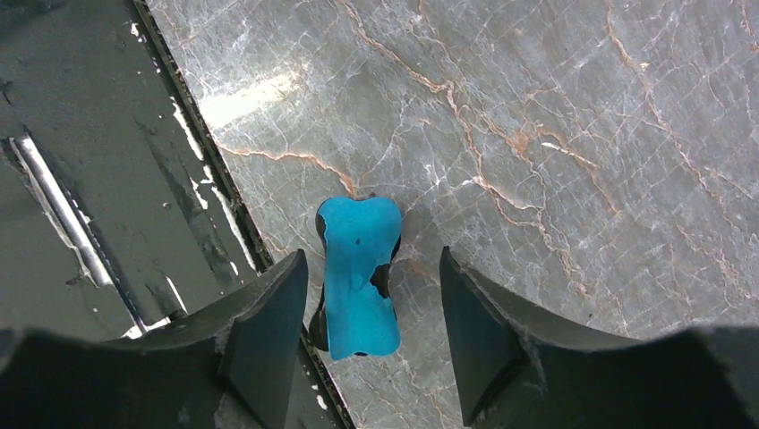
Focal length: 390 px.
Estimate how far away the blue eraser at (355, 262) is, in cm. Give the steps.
Actual size ≈ 6.8 cm
Opposite edges: (354, 355), (356, 200)
Apparent size = √((356 − 354)² + (355 − 200)²) = 155 px
Distance = focal length × actual size ÷ apparent size = 390 × 6.8 ÷ 155 = 17.1 cm
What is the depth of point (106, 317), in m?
0.176
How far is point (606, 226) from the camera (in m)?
0.205
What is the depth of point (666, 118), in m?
0.202
